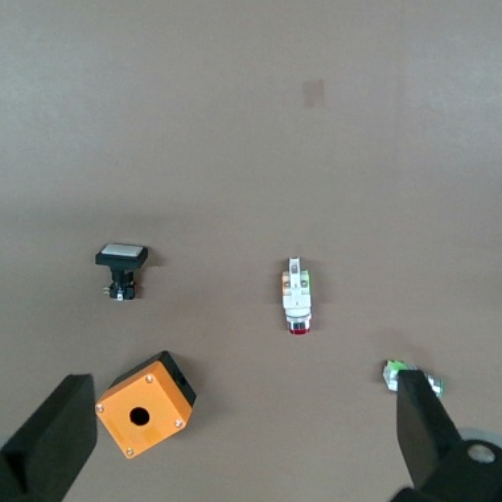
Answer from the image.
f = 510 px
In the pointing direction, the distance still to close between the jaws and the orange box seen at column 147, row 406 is 361 millimeters.
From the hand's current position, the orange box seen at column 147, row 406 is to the left.
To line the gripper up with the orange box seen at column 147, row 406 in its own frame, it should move 133 millimeters left and 199 millimeters down.
